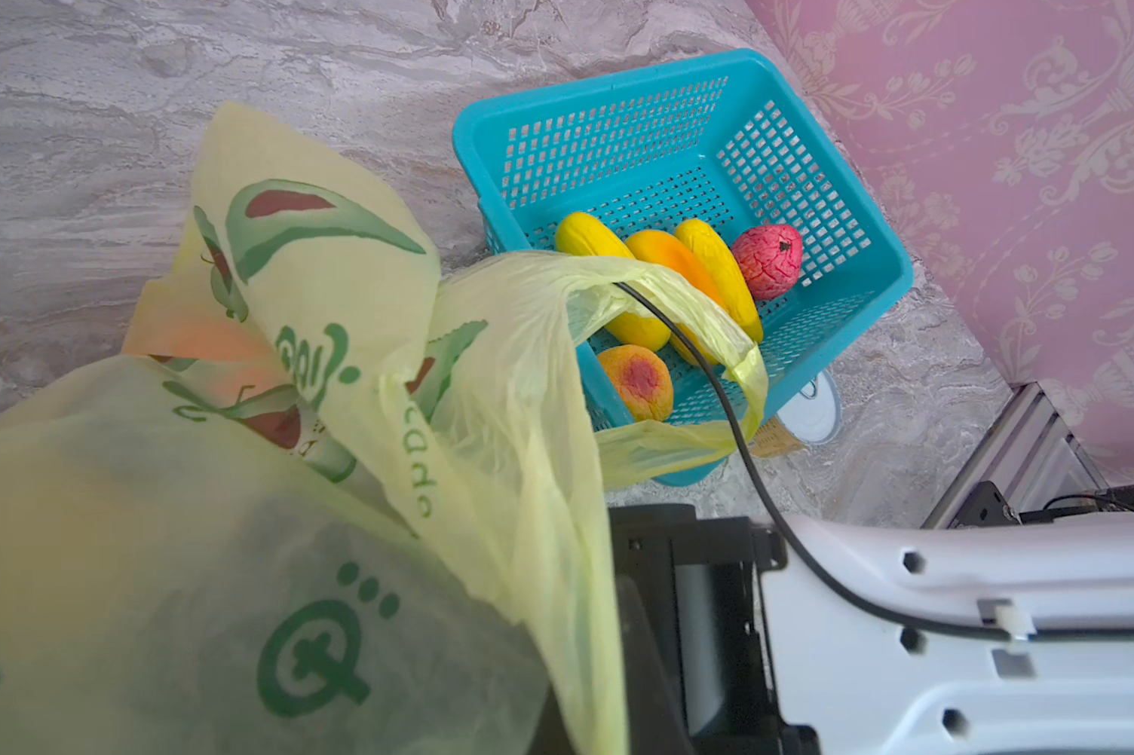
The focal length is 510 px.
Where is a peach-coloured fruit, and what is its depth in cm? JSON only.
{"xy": [769, 245], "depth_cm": 46.2}
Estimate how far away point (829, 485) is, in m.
0.468
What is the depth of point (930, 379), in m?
0.591
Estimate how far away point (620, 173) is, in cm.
48.6
